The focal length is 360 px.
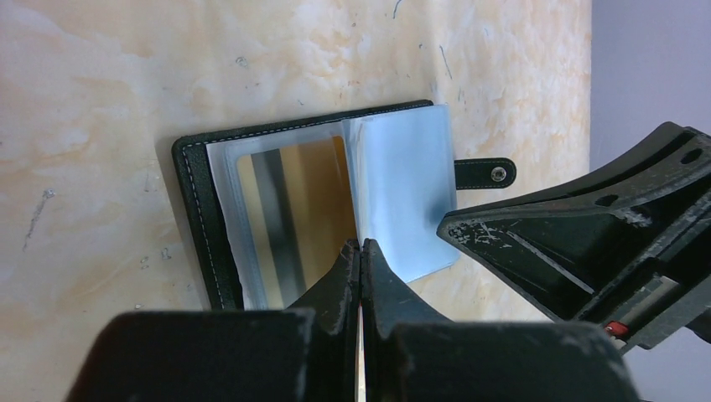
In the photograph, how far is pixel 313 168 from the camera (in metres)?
0.161

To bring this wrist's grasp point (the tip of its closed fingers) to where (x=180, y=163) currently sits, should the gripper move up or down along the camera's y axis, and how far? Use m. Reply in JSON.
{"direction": "up", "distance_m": 0.032}

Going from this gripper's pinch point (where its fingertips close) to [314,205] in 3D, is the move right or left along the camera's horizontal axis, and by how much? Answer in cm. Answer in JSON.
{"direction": "left", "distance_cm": 2.1}

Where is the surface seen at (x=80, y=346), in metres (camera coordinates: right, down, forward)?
(-0.088, 0.045, 0.112)

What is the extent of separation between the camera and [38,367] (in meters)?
0.106

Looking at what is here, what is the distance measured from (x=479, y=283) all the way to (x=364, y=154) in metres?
0.180

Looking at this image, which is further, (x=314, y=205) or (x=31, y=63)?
(x=314, y=205)

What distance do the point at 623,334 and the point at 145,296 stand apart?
198 mm

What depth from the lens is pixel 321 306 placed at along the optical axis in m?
0.081

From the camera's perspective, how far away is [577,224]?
0.171m

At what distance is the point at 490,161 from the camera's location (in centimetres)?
24.4

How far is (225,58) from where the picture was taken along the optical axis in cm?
13.8

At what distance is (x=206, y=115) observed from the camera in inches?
5.29

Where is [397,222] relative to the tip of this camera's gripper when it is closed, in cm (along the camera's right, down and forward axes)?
(2.0, -0.8, 4.8)

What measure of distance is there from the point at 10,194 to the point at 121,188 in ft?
0.086

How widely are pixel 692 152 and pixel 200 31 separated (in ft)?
0.642

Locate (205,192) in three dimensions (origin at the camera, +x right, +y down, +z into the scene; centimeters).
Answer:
(-5.5, -0.3, 12.9)

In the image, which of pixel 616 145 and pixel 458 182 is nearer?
pixel 458 182

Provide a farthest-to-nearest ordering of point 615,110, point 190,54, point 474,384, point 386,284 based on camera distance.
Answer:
point 615,110 → point 190,54 → point 386,284 → point 474,384

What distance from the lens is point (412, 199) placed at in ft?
0.659

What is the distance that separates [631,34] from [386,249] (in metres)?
0.537

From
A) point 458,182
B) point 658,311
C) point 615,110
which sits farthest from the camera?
point 615,110

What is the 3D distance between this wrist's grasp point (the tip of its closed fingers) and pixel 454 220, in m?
0.069

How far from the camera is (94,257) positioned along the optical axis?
0.370ft

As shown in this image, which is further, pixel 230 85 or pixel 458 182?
pixel 458 182

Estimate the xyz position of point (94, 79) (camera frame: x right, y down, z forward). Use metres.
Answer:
(-0.082, -0.037, 0.110)

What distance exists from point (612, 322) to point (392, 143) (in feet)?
0.430
